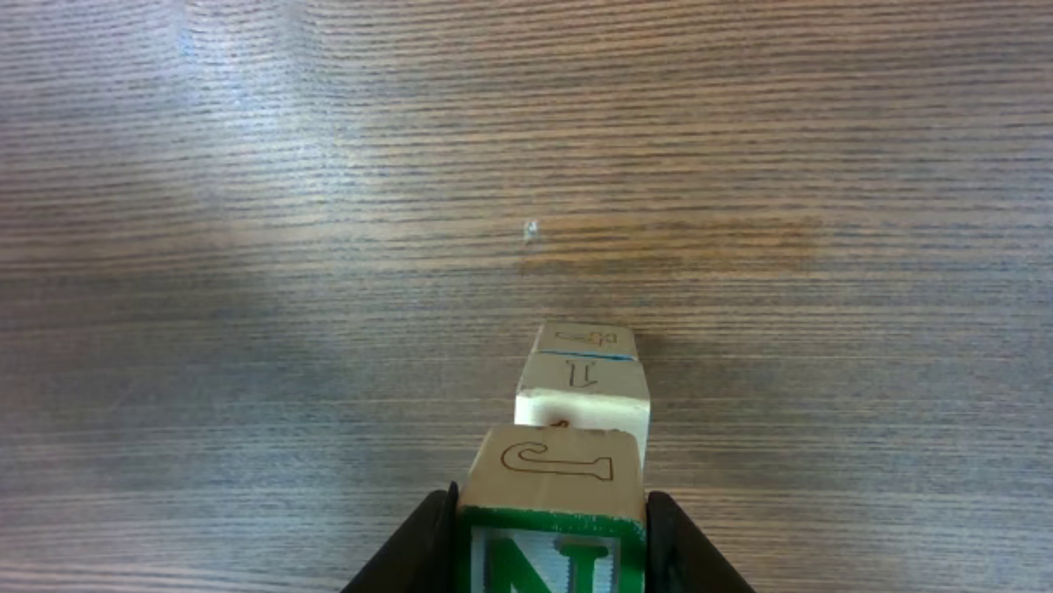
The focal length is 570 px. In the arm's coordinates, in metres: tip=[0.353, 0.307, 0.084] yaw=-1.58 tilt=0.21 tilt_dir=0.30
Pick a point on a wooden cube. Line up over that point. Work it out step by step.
Wooden cube: pixel (549, 515)
Spot straight below the gripper: (549, 518)
Error right in the image ≈ 0.000 m
Error up in the image ≈ 0.006 m
Image right, in the arm's axes = (cos(yaw), sin(yaw)) = (cos(-1.58), sin(-1.58)) = (-0.009, -1.000)
Image up, in the arm's axes = (-sin(yaw), cos(yaw)) = (1.000, -0.009)
Move = error right × image right + error up × image up = 0.000 × (-0.009, -1.000) + 0.006 × (1.000, -0.009) = (0.006, 0.000) m
Goal = tip + move = (0.353, 0.307) + (0.006, 0.000) = (0.359, 0.307) m
Length of the move = √(0.006² + 0.000²) = 0.006 m
Lined up before the move (within 0.02 m)? 0.006 < 0.02, so yes
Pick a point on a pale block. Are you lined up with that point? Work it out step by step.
Pale block: pixel (581, 392)
Spot straight below the gripper: (549, 518)
Error right in the image ≈ 0.004 m
Error up in the image ≈ 0.008 m
Image right, in the arm's axes = (cos(yaw), sin(yaw)) = (cos(-1.58), sin(-1.58)) = (-0.009, -1.000)
Image up, in the arm's axes = (-sin(yaw), cos(yaw)) = (1.000, -0.009)
Move = error right × image right + error up × image up = 0.004 × (-0.009, -1.000) + 0.008 × (1.000, -0.009) = (0.008, -0.004) m
Goal = tip + move = (0.353, 0.307) + (0.008, -0.004) = (0.361, 0.303) m
Length of the move = √(0.008² + (-0.004)²) = 0.009 m
Lined up (within 0.02 m)? 0.009 < 0.02, so yes
